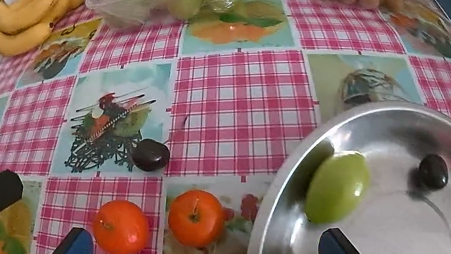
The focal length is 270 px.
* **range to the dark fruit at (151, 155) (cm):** 19.9
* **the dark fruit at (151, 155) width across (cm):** 2.9
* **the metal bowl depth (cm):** 15.1
